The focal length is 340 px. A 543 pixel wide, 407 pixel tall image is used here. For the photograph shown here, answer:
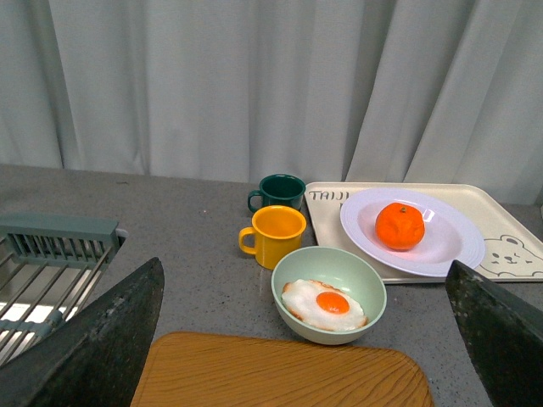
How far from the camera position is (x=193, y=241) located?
549 mm

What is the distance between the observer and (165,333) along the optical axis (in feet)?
1.313

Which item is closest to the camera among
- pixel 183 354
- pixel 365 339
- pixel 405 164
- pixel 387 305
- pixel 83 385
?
pixel 83 385

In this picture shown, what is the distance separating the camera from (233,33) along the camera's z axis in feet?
1.813

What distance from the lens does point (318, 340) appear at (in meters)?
0.371

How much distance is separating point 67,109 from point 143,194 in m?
0.229

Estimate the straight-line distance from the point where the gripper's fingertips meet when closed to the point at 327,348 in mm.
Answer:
317

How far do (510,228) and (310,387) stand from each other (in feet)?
1.680

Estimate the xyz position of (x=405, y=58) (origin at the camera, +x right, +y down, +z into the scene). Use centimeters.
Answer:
(22.2, -24.8, 55.7)

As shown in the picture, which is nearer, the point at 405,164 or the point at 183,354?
the point at 183,354

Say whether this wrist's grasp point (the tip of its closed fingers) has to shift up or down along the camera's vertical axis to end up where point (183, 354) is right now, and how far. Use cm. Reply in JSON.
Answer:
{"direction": "down", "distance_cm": 14.0}

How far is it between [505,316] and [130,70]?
67.8cm

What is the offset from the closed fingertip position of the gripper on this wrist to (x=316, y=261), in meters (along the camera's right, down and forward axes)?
(0.052, 0.053, 0.359)

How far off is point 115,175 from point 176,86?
0.799 ft

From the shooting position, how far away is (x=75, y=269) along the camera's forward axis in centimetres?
56.2

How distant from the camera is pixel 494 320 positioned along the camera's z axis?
0.079m

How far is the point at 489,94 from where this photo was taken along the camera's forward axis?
608mm

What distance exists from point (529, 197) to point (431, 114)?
0.951 feet

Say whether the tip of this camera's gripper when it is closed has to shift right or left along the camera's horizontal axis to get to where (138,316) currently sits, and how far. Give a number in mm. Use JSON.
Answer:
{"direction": "left", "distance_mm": 43}

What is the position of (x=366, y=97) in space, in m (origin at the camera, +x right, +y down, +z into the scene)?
(0.173, -0.201, 0.613)

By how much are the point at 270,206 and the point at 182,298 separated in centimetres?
18.3

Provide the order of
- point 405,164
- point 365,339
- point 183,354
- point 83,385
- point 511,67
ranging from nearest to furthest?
point 83,385 → point 183,354 → point 365,339 → point 511,67 → point 405,164

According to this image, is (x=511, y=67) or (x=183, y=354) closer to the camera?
(x=183, y=354)

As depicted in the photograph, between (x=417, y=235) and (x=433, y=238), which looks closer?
(x=417, y=235)

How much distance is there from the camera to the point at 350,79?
1.903 feet

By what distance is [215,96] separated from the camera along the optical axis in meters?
0.613

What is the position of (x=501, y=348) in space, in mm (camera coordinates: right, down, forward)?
(53, 32, 78)
